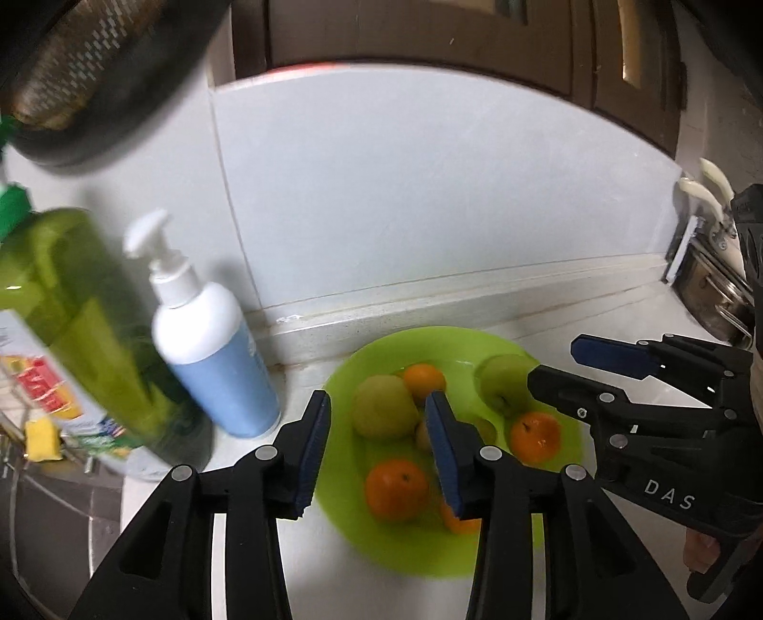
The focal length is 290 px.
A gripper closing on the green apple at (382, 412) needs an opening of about 4 centimetres.
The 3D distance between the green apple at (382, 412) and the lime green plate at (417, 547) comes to 10 centimetres.
